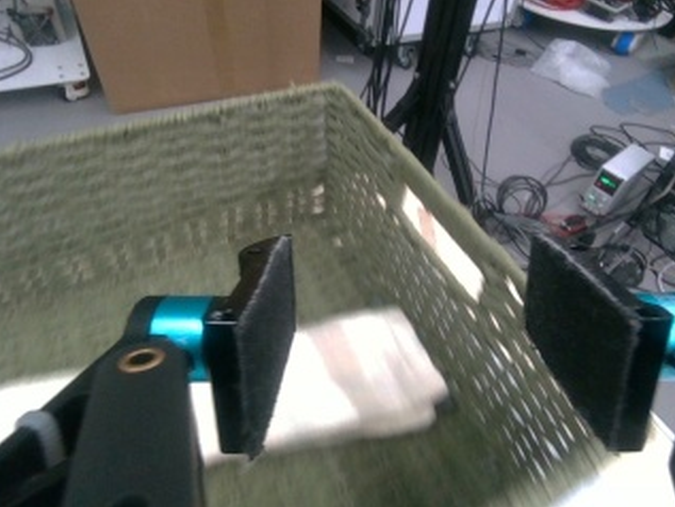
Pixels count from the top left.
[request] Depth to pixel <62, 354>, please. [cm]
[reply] 29
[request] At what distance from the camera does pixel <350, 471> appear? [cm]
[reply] 25
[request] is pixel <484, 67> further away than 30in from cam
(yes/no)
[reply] Yes.
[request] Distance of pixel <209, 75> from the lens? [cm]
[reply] 164
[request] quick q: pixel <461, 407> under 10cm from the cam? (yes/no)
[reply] No.
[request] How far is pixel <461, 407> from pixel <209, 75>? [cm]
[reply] 162
